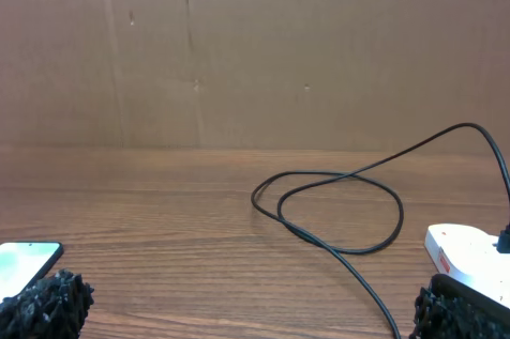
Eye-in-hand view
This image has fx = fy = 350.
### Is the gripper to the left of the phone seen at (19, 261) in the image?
no

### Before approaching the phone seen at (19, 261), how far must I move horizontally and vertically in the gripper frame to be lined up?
left: 254mm, down: 175mm

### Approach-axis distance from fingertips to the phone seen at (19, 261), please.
about 215mm

